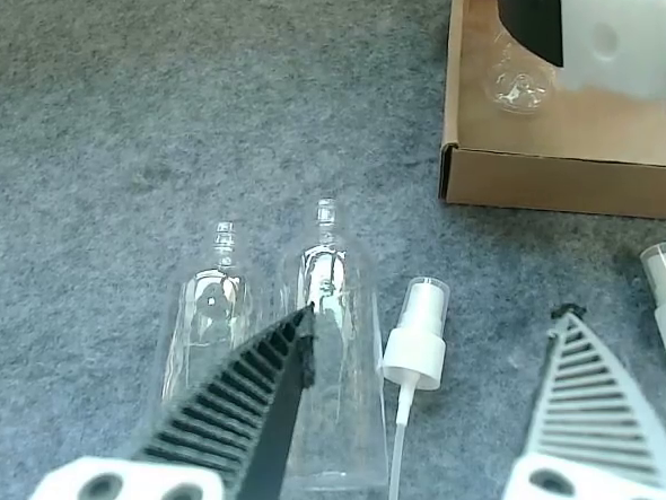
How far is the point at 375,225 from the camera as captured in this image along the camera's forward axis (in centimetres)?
23.9

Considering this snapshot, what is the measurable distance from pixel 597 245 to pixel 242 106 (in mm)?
194

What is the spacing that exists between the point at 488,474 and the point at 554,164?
0.119 m

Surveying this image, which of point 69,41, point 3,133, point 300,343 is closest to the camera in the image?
point 300,343

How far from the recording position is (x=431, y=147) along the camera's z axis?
256mm

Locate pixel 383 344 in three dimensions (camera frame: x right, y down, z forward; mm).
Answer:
(21, 39, 210)

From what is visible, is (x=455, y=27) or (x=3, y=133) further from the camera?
(x=3, y=133)

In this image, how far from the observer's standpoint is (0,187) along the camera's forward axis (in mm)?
279

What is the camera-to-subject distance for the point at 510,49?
279 millimetres

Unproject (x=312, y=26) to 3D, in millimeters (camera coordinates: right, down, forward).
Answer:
(-13, -136, 311)

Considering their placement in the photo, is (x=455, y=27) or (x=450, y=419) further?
(x=455, y=27)

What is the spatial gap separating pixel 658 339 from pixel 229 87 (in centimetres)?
24.5

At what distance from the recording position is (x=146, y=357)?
0.725 ft

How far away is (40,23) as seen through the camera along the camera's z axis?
346mm

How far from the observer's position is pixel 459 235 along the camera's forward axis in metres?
0.231

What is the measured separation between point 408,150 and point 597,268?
0.335 feet

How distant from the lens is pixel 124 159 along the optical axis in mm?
277

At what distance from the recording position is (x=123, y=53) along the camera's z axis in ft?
1.047

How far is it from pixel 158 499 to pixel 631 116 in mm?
264

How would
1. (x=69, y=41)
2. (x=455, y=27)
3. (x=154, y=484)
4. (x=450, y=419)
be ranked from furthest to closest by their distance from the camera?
(x=69, y=41), (x=455, y=27), (x=450, y=419), (x=154, y=484)

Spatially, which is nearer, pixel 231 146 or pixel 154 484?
pixel 154 484

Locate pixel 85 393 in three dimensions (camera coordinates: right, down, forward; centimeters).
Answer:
(-10.5, 6.1, 21.6)

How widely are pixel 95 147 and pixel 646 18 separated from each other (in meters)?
0.263
